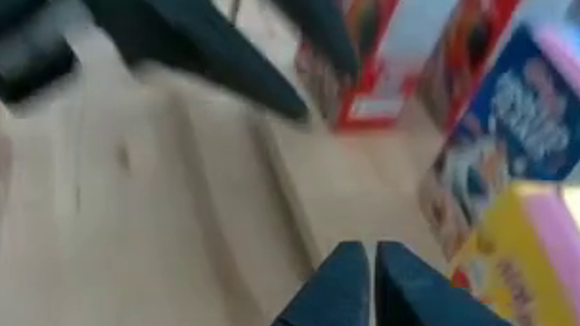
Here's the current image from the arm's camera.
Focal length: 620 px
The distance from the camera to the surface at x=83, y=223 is 34.0 cm.
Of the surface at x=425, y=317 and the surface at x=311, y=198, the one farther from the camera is the surface at x=311, y=198.
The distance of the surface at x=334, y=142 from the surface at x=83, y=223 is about 14.9 cm.
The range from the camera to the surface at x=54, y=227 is 33.4 cm.
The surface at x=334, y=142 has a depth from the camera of 37.5 cm.
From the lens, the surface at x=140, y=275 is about 32.7 cm away.
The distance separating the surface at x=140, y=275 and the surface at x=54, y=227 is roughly 5.3 cm.
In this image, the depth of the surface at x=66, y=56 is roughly 24.4 cm.
